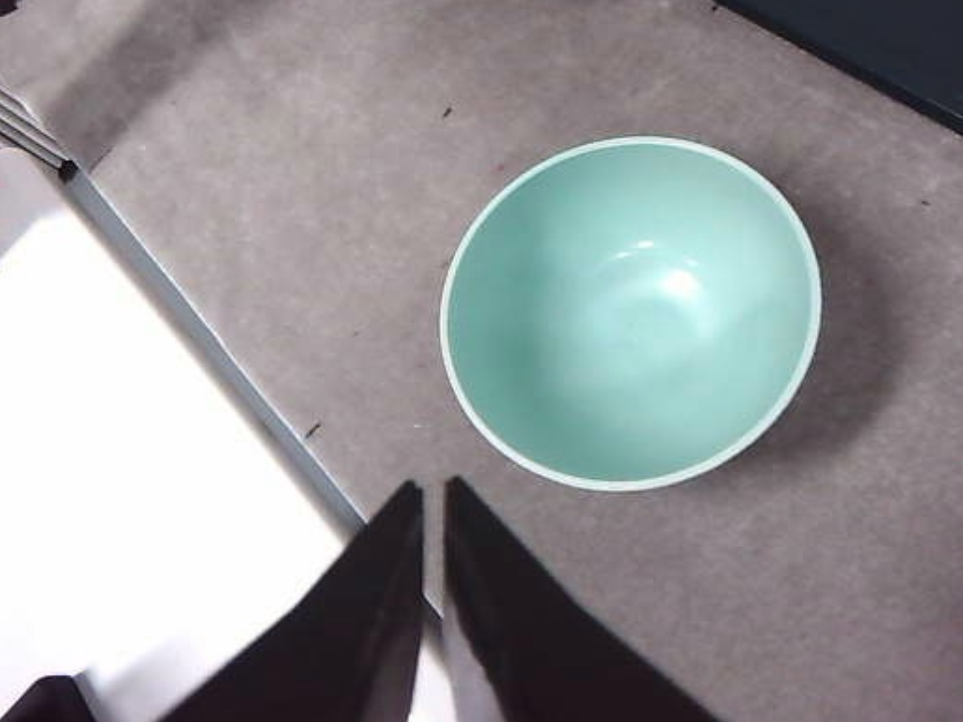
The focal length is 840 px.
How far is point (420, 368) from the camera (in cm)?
35.2
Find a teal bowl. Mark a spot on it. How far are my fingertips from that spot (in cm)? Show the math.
Where the fingertips would meet: pixel (435, 507), depth ≈ 12.3 cm
Teal bowl: pixel (633, 310), depth ≈ 31.9 cm
Ahead = object depth − fingertip depth = 31.9 − 12.3 = 19.6 cm
Right of the fingertips ≈ 7.7 cm
Down from the fingertips ≈ -2.8 cm
Total distance = √(ahead² + right² + down²) = √(19.6² + 7.7² + (-2.8)²) = 21.2 cm
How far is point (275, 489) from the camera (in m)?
0.360
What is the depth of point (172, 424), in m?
0.393
